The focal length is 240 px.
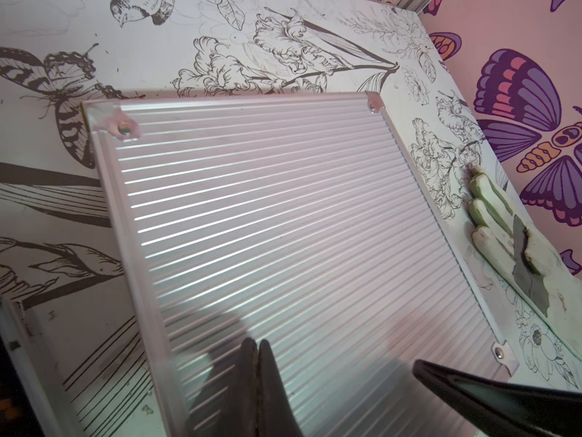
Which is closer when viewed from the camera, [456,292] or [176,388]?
[176,388]

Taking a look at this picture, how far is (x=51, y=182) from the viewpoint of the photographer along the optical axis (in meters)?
0.123

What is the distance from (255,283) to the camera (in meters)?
0.105

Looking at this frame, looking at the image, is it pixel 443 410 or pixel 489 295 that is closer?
pixel 443 410

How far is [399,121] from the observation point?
350 mm

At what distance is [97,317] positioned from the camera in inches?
4.69

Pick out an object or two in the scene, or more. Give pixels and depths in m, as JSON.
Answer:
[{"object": "shut case", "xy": [278, 226], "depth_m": 0.119}]

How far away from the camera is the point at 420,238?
0.176m

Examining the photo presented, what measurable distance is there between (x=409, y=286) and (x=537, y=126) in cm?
49.5

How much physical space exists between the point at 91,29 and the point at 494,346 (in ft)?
1.113

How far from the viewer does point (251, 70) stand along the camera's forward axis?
0.233 meters

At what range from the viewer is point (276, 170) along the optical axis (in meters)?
0.129

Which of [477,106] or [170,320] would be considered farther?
[477,106]

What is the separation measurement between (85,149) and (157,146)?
8.3 cm

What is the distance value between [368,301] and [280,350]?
55 mm

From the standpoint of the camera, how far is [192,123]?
0.110 m

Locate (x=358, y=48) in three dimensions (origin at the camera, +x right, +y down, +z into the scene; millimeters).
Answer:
(90, -220, 352)

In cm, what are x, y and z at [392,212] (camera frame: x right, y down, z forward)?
(6.4, -0.4, 17.0)
